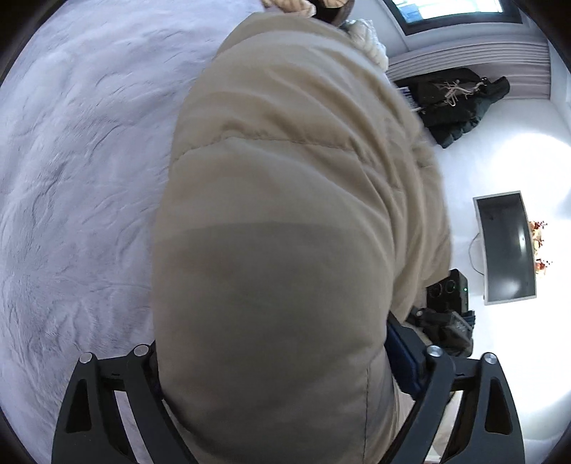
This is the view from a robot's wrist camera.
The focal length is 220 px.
> The spot at (456,134) or the spot at (110,169), which one's closer? Answer in a sentence.
The spot at (110,169) is closer to the camera.
> From this vantage point, how far off is the spot at (449,199)? Answer in a sentence.
The depth is 1358 mm.
> camera-to-spot at (120,253) minus camera-to-spot at (340,165)? Tell me briefly.
Just about 46 mm.
> How far away does the spot at (130,175) sit from the point where this was shot? Answer in a sentence.
I'd estimate 116 mm.
> how far is the spot at (456,134) from the spot at (449,199) in real life
Tell me briefly.
553 mm
